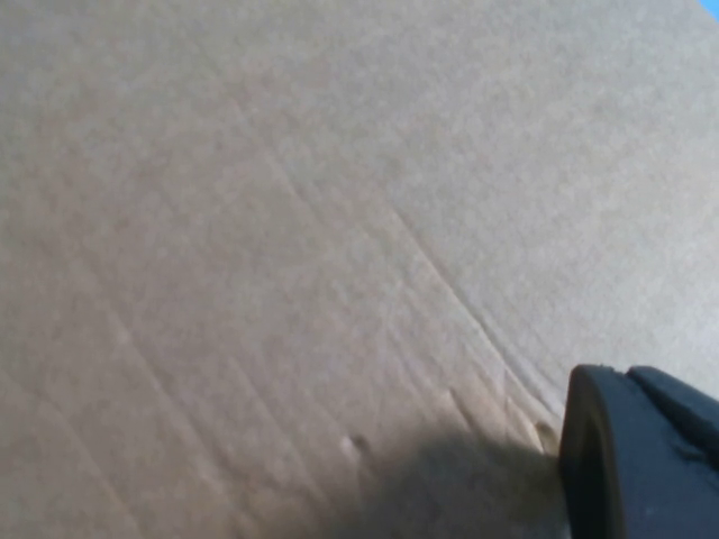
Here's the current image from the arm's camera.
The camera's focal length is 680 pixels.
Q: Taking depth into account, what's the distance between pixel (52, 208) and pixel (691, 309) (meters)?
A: 0.130 m
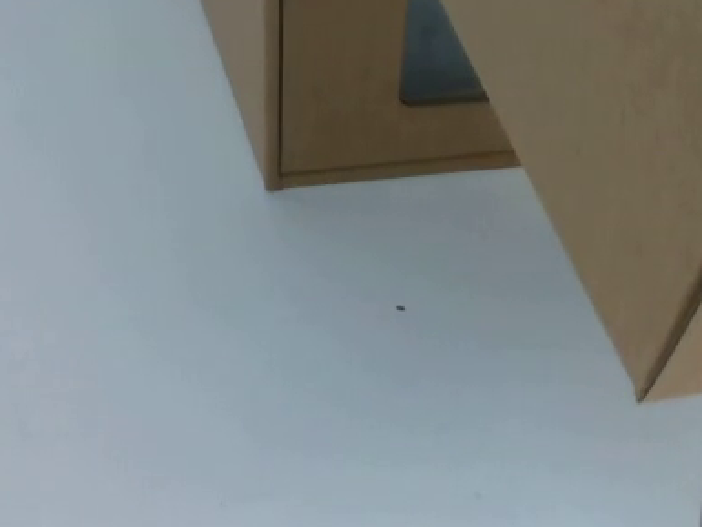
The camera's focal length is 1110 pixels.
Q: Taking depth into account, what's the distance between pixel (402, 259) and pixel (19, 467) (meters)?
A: 0.142 m
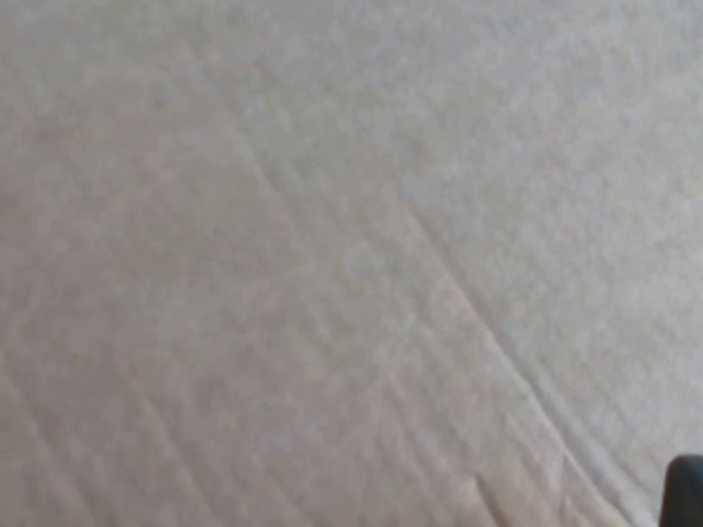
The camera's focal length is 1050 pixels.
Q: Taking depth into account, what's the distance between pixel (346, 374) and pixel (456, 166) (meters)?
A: 0.041 m
